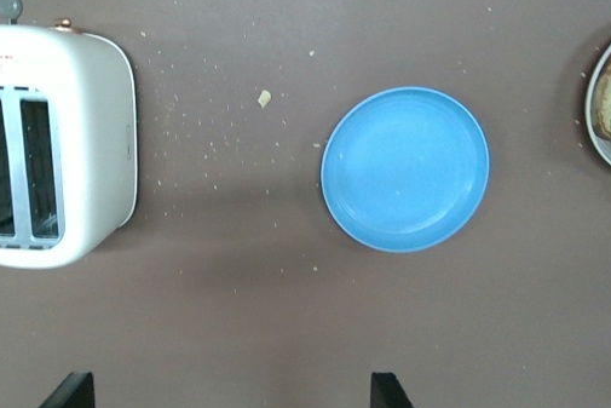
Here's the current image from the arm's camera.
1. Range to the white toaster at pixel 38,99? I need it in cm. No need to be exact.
41 centimeters.
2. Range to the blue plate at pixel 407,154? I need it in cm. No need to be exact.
57 centimeters.
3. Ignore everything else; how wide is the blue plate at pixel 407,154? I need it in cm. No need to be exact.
I'd estimate 20 centimeters.
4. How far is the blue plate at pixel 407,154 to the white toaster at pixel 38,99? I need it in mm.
It comes to 405 millimeters.
